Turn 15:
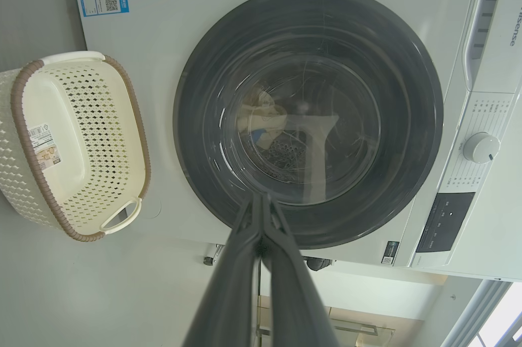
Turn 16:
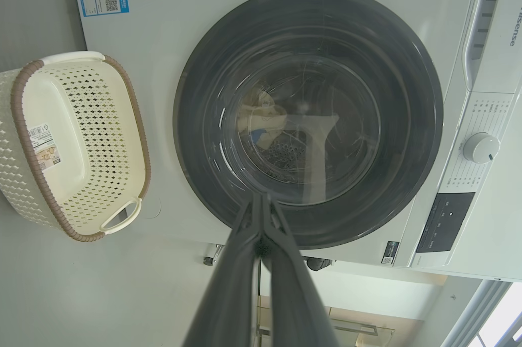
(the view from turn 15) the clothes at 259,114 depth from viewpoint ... 55 centimetres.
